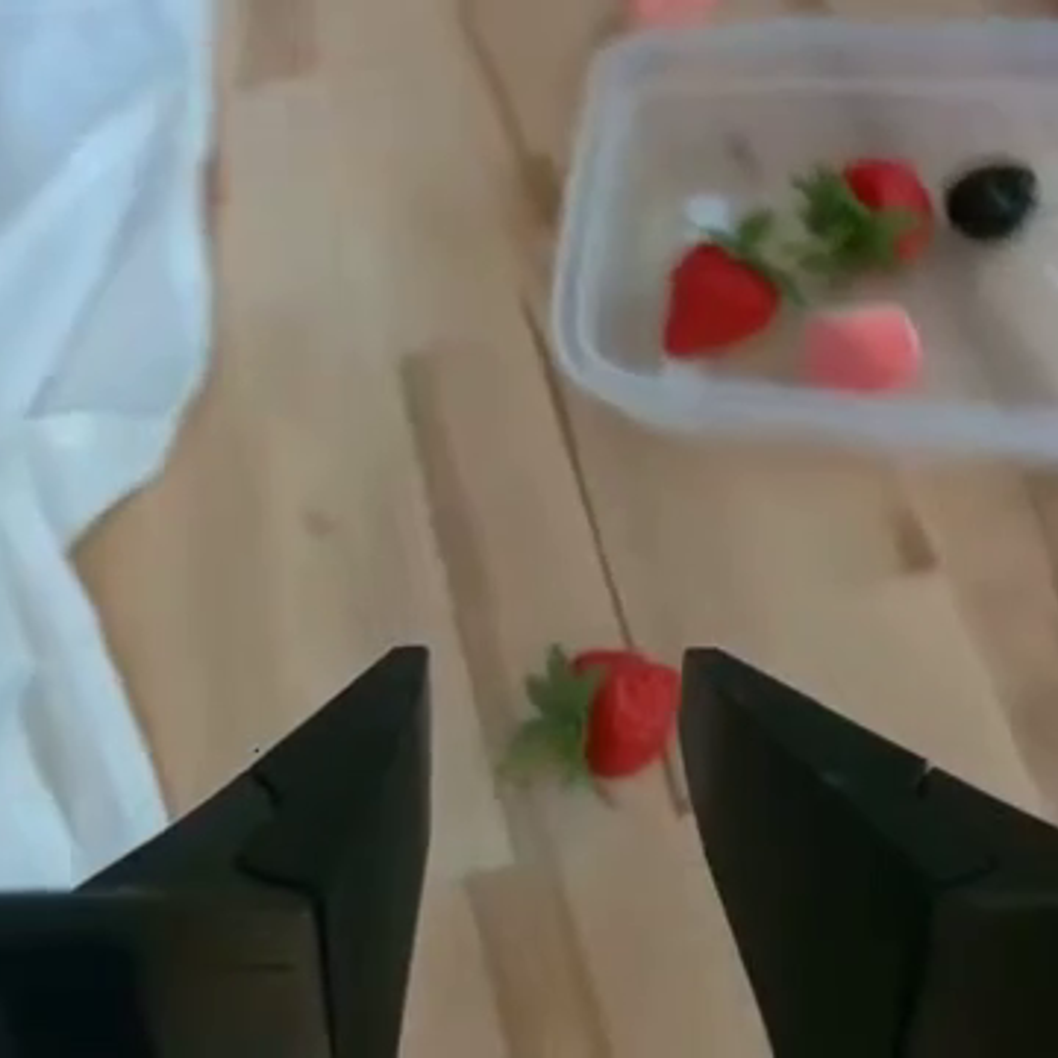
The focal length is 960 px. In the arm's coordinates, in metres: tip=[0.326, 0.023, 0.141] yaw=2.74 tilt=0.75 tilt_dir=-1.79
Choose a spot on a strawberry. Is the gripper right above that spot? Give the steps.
Strawberry: at (615, 709)
Where the gripper would land: (626, 811)
Gap right in the picture ≈ -0.001 m
Gap up in the picture ≈ 0.020 m
Picture right, in the arm's axes = (cos(yaw), sin(yaw)) = (cos(2.74), sin(2.74)) = (-0.920, 0.391)
Picture up, in the arm's axes = (-sin(yaw), cos(yaw)) = (-0.391, -0.920)
Move = gap right × picture right + gap up × picture up = -0.001 × (-0.920, 0.391) + 0.020 × (-0.391, -0.920) = (-0.007, -0.019) m
New position = tip + move = (0.326, 0.023) + (-0.007, -0.019) = (0.319, 0.004) m
Length of the move = √((-0.007)² + (-0.019)²) = 0.02025 m
Lined up (within 0.02 m)? 0.02025 ≥ 0.02, so no
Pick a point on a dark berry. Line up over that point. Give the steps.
Dark berry: at (991, 201)
Where the gripper would land: (626, 811)
Gap right in the picture ≈ 0.112 m
Gap up in the picture ≈ 0.165 m
Picture right, in the arm's axes = (cos(yaw), sin(yaw)) = (cos(2.74), sin(2.74)) = (-0.920, 0.391)
Picture up, in the arm's axes = (-sin(yaw), cos(yaw)) = (-0.391, -0.920)
Move = gap right × picture right + gap up × picture up = 0.112 × (-0.920, 0.391) + 0.165 × (-0.391, -0.920) = (-0.168, -0.108) m
New position = tip + move = (0.326, 0.023) + (-0.168, -0.108) = (0.158, -0.085) m
Length of the move = √((-0.168)² + (-0.108)²) = 0.200 m
Lined up to begin with (within 0.02 m)? 0.200 ≥ 0.02, so no
